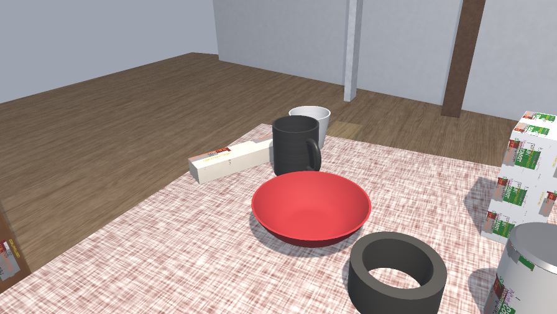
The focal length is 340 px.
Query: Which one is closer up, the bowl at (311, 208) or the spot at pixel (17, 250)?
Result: bowl at (311, 208)
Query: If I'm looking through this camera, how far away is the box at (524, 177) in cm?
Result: 42.2
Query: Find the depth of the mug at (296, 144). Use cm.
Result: 59.7
